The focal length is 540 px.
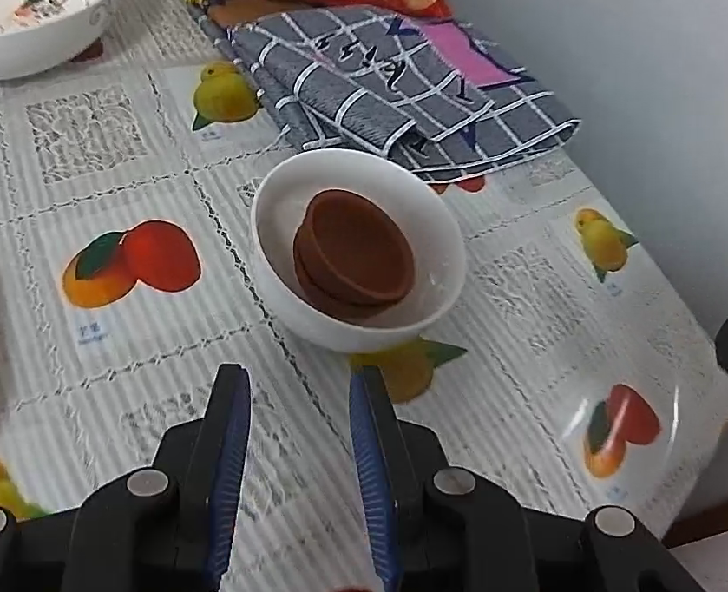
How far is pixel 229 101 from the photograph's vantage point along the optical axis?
0.390 m

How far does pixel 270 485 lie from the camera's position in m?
0.259

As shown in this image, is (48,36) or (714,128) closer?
(48,36)

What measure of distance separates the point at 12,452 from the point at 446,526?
239 mm

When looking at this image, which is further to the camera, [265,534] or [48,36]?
[48,36]

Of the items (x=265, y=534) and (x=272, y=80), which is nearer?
(x=265, y=534)

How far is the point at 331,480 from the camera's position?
27.0 centimetres

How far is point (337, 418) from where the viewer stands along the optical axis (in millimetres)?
290

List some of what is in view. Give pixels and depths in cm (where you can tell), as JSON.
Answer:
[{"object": "table", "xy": [100, 129], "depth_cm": 33.7}, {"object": "grey checked cloth", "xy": [395, 95]}, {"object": "wide white bowl", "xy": [17, 12], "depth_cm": 35.9}]

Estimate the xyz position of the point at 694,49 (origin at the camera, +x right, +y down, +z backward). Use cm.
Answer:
(36.2, -24.6, -44.4)

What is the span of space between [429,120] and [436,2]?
7.00 inches

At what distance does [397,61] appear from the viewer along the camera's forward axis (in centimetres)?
43.3

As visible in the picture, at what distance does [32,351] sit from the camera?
0.818ft

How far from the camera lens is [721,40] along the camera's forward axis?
1.357ft

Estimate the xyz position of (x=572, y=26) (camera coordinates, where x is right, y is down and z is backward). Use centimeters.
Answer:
(26.3, -31.6, -55.3)

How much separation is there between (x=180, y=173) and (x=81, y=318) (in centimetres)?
12.5

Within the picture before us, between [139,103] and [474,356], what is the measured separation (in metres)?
0.304

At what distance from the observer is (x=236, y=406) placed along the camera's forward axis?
0.343 feet
